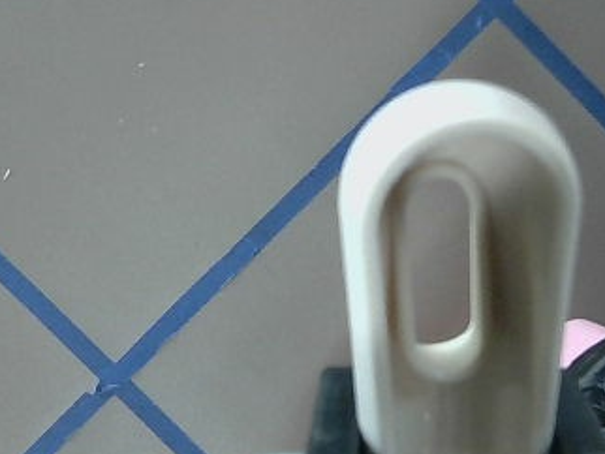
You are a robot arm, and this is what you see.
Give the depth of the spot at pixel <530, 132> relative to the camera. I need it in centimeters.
11.0 centimeters.
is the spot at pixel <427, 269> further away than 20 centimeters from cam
Yes.
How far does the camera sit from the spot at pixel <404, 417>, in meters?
0.137 meters.
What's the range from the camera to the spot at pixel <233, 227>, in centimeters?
39.2 centimeters.
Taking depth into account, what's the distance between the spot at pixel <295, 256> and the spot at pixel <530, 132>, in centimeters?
28.3 centimeters.
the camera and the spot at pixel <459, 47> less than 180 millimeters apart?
No.
